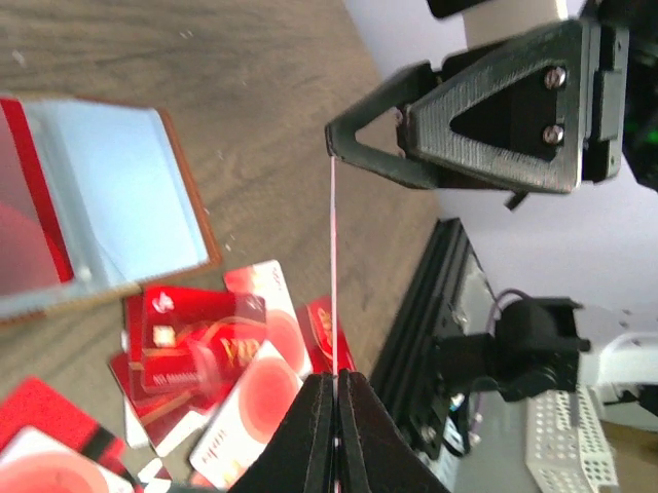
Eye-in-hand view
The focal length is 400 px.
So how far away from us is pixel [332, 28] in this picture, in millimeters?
~494 millimeters

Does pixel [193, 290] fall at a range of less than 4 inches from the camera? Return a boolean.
false

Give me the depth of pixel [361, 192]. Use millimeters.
~440 millimeters

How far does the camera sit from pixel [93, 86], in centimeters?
~22.0 centimeters

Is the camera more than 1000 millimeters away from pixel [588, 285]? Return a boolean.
false

